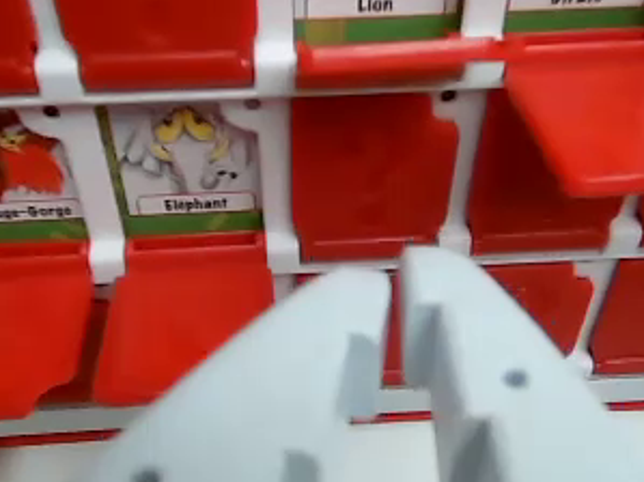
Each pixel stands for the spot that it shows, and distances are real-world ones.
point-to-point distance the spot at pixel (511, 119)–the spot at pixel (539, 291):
4 centimetres
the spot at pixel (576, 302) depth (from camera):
15 centimetres
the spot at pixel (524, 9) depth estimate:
11 centimetres
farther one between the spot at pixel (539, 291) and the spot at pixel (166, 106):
The spot at pixel (539, 291)
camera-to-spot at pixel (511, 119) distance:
12 centimetres
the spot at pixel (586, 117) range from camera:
10 centimetres
